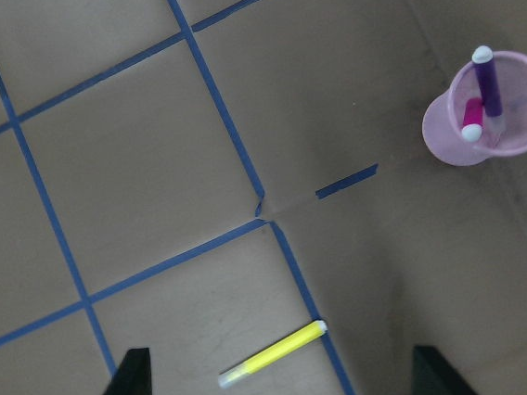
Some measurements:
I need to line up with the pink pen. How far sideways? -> It's 0.185 m right.
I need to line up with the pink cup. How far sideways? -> It's 0.228 m right.
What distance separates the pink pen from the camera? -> Estimated at 0.378 m.
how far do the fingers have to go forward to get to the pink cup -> About 0.234 m along the axis.
